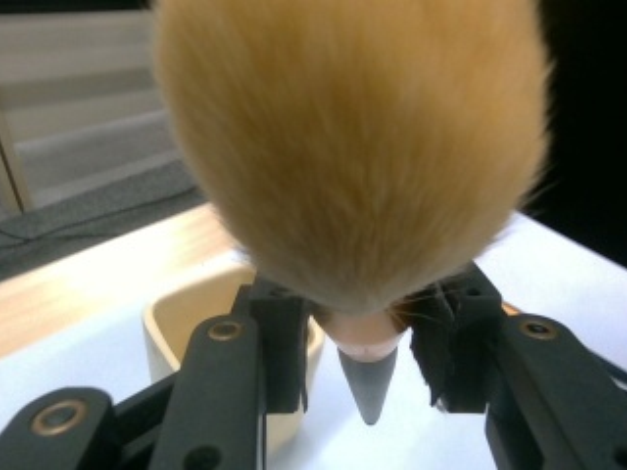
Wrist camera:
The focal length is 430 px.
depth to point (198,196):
1.66 m
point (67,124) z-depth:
1.34 m
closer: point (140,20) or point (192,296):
point (192,296)
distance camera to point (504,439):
0.07 m
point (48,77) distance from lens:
1.23 m
